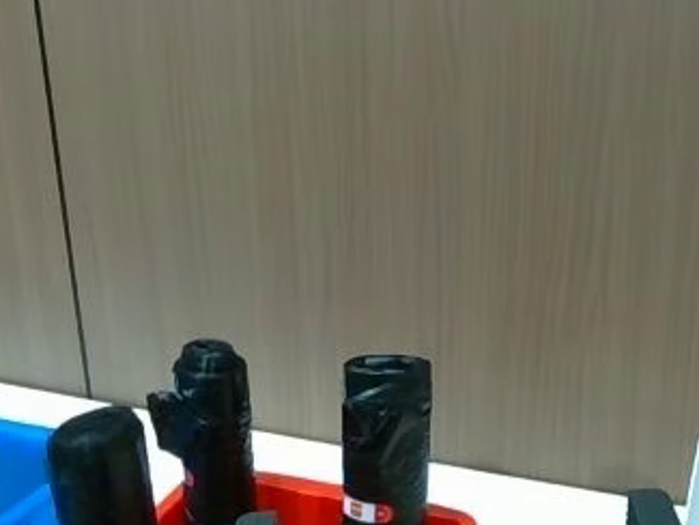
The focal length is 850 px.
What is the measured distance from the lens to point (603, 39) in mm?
515

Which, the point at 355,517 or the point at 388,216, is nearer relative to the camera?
the point at 355,517

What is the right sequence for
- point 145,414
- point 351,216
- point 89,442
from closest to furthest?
1. point 89,442
2. point 351,216
3. point 145,414

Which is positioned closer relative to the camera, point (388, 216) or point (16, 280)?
point (388, 216)

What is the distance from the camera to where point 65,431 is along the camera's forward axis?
379 millimetres

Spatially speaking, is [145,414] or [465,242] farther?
[145,414]

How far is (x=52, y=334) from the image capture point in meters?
0.77

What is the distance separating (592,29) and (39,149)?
45.2 centimetres

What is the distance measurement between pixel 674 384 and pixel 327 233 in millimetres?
270

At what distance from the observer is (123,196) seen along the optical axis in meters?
0.70

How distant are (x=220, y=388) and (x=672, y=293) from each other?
0.30 meters

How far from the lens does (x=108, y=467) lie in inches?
14.63

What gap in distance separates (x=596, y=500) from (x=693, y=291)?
17.0cm

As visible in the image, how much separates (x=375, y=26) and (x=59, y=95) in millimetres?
275

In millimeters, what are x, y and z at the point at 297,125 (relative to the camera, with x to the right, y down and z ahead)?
(-36, -98, 617)

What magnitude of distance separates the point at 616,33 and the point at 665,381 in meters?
0.24

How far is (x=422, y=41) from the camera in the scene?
0.56 m

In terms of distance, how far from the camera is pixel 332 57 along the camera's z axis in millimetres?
591

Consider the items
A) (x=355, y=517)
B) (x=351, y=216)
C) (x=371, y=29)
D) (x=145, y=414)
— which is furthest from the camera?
(x=145, y=414)

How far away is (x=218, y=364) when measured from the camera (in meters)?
0.46

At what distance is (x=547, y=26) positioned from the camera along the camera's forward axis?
1.727 ft

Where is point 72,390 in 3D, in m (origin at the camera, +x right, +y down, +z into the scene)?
(-0.245, 0.114, 0.782)

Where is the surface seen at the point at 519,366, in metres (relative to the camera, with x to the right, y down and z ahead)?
(0.123, 0.076, 0.605)
